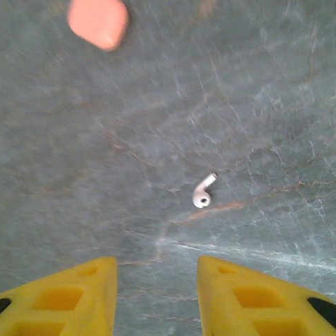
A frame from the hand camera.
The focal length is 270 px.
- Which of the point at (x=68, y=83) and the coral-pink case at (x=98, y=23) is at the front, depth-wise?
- the coral-pink case at (x=98, y=23)
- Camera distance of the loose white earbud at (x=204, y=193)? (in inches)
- 9.8 in
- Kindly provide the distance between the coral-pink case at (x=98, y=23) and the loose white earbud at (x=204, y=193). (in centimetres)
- 18.2 cm
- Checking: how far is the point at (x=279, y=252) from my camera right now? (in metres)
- 0.233 m
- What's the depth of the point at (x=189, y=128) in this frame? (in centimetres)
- 24.6 cm
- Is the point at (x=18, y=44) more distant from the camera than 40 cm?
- no
